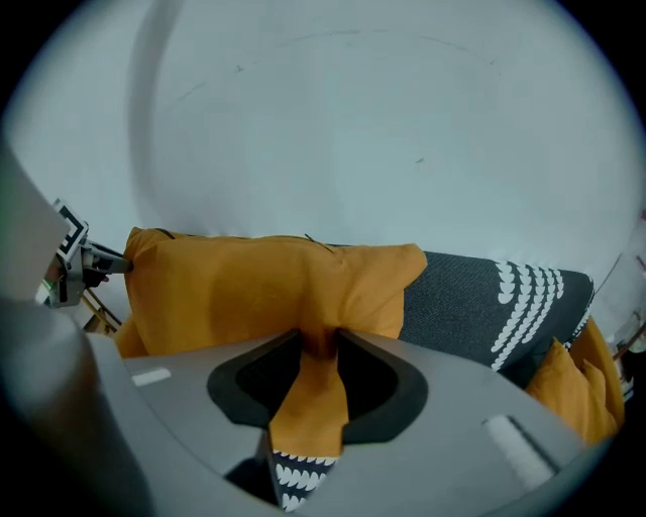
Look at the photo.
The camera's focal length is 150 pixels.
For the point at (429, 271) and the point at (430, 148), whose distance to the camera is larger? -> The point at (429, 271)
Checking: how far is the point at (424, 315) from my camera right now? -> About 19.3cm
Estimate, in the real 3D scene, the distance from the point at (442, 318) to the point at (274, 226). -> About 30.4cm
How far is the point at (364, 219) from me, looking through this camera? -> About 20.3cm
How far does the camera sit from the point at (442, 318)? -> About 18.8cm
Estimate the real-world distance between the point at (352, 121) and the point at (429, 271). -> About 21.2cm
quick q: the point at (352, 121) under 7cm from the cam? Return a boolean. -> False
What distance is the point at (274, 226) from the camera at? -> About 24.1cm
